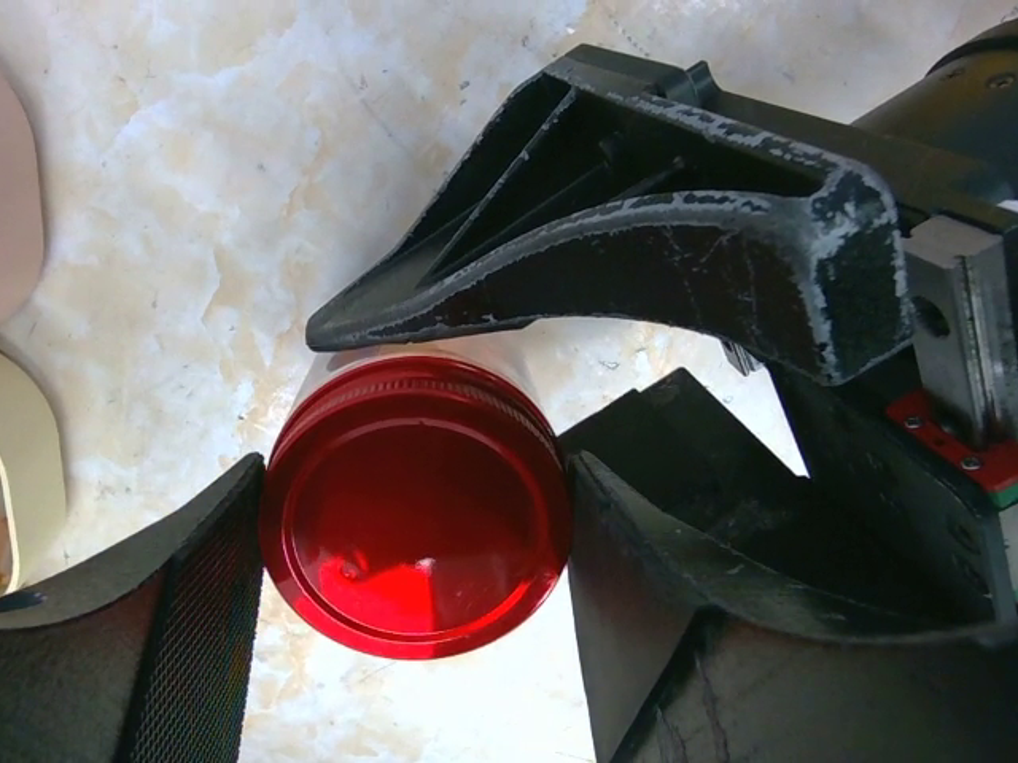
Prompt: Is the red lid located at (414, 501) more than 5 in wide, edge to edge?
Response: no

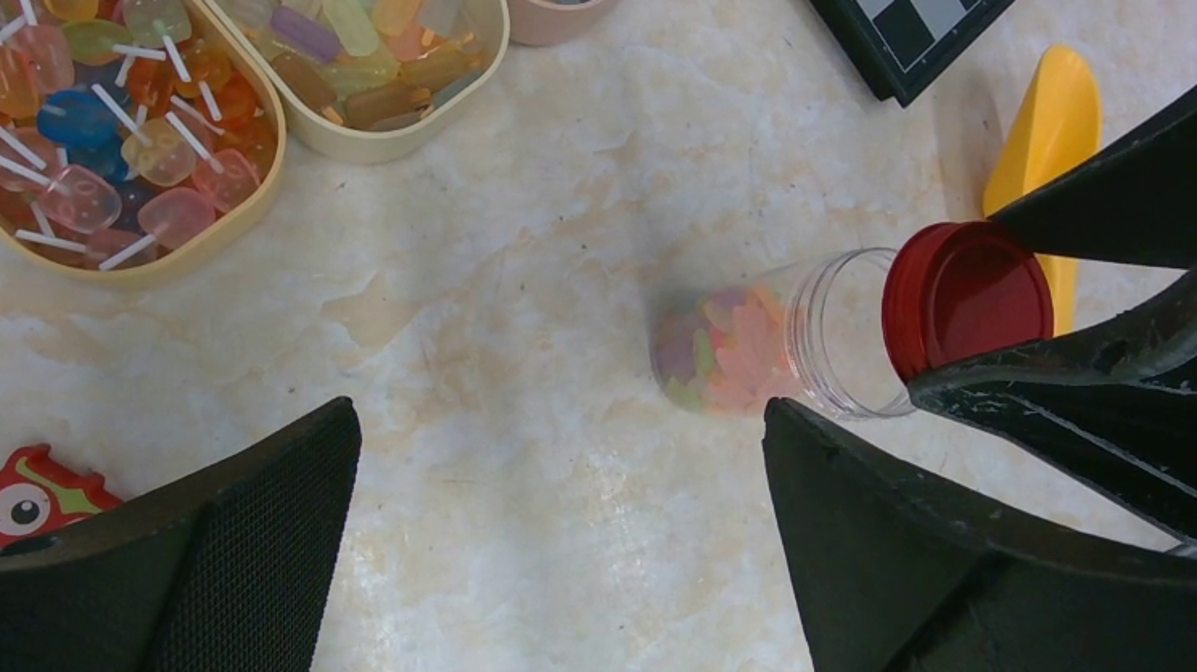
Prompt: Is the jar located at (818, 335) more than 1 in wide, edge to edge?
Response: yes

